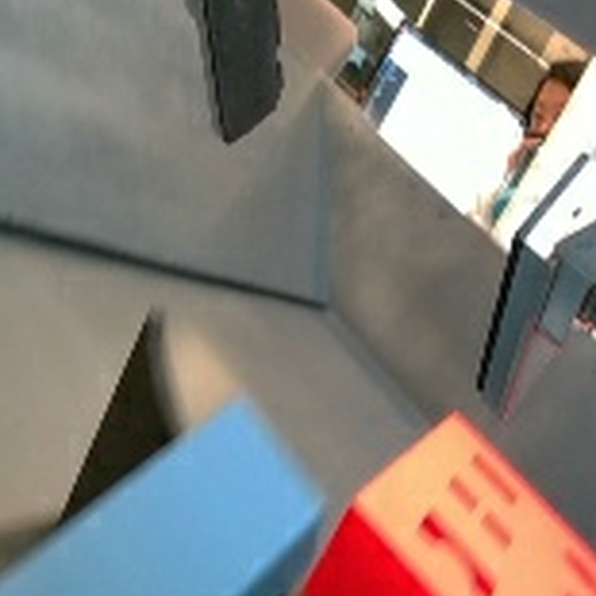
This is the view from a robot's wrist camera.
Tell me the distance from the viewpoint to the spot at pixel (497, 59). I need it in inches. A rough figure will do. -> 187 in
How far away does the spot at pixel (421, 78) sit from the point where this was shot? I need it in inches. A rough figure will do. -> 90 in
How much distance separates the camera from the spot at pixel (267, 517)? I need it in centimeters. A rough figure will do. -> 16 cm
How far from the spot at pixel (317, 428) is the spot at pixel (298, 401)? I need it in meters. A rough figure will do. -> 0.02 m
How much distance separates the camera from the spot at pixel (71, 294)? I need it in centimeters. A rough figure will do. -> 34 cm
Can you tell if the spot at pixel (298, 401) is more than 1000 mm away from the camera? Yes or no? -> no
